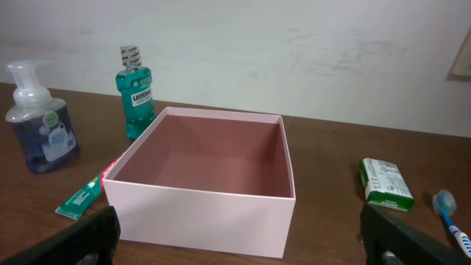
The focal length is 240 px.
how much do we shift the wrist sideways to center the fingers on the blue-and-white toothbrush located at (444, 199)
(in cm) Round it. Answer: The lateral move that lines the hand up with the blue-and-white toothbrush located at (444, 199) is 29 cm right.
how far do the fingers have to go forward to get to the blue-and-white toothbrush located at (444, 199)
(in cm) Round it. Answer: The blue-and-white toothbrush located at (444, 199) lies ahead of the gripper tips, along the gripper axis, by 19 cm.
